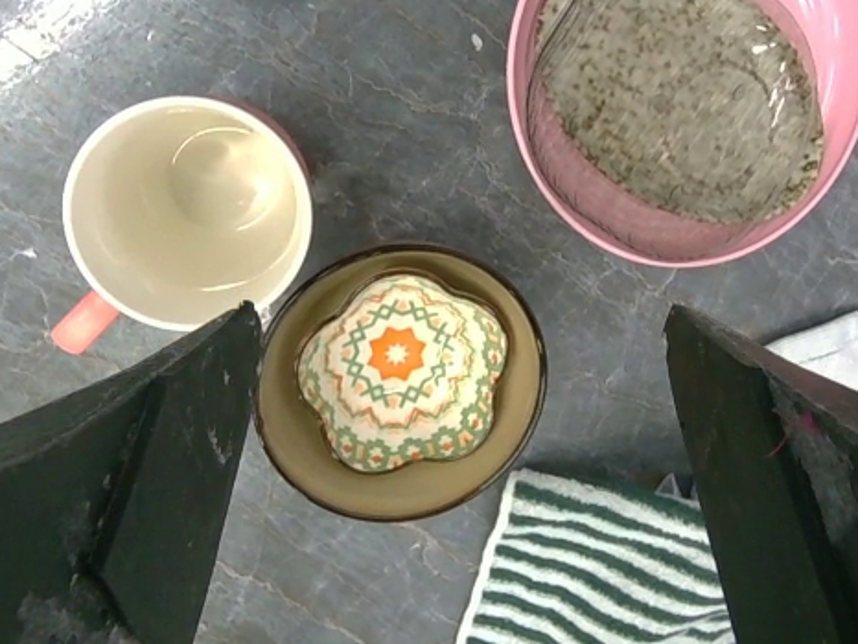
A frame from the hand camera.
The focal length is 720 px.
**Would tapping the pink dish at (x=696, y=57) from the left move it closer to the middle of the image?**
No

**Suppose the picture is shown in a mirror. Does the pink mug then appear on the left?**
No

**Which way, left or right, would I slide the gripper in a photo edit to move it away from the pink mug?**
Right

